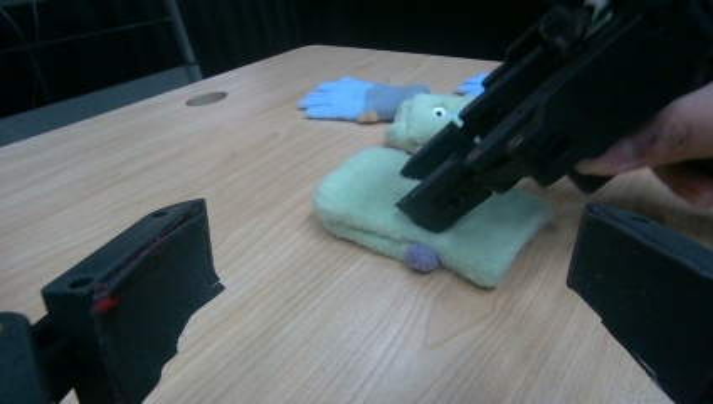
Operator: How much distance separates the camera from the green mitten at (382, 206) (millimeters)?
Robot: About 188 millimeters
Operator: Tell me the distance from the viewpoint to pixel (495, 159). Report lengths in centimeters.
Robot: About 14.1 centimeters
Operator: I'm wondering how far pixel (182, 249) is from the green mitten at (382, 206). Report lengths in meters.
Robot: About 0.119 meters
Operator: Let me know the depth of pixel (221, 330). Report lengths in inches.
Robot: About 6.3 inches
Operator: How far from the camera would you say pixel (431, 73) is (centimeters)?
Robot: About 42.8 centimeters
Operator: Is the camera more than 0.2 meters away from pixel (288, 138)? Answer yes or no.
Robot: Yes
